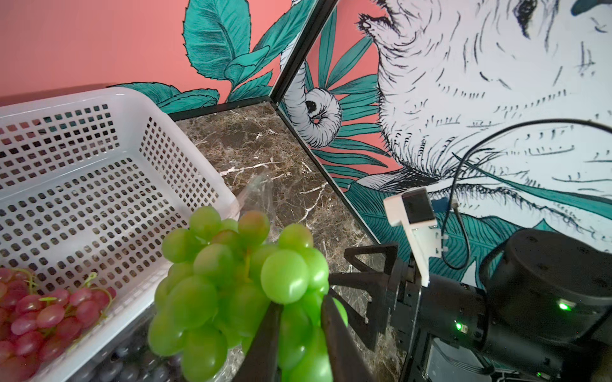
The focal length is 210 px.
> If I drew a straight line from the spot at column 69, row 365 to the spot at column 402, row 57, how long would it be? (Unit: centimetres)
66.7
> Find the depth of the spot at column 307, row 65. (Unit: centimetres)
62.8
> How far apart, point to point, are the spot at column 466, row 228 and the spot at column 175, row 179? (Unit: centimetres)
64.9
